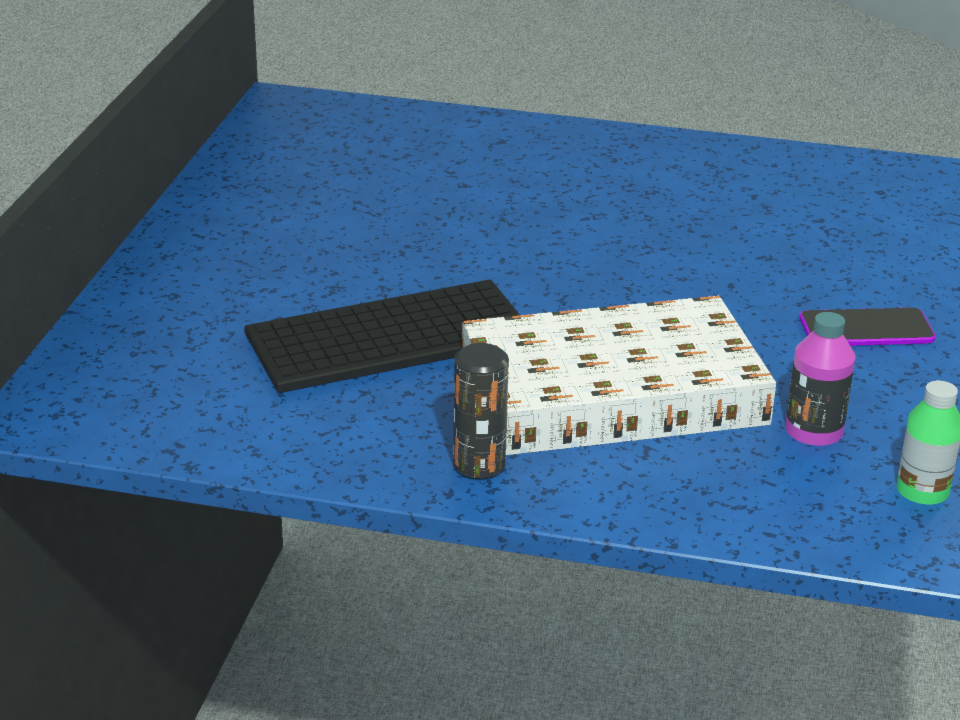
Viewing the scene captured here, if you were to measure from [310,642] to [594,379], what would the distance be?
1.188 meters

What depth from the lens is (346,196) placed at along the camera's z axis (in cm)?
228.8

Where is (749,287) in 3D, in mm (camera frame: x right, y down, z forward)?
(322, -86, 2107)

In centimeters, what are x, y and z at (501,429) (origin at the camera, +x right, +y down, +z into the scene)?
(2.1, 6.9, 174.7)

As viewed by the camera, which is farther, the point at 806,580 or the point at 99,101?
the point at 99,101

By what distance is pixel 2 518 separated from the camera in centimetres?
194.1

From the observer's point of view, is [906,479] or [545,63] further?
[545,63]

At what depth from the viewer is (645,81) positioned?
4.790 metres

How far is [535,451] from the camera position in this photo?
5.949 feet

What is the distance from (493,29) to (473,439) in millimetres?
3498

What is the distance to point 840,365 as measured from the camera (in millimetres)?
1785

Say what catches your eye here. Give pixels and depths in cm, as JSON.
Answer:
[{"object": "keyboard", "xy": [372, 335], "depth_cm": 196.8}]

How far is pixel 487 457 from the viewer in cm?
175.4

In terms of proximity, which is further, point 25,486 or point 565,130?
point 565,130

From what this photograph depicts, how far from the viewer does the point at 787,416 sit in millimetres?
1848

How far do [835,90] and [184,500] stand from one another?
10.993 feet

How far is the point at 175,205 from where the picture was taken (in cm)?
225.8

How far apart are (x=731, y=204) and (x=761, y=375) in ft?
1.625
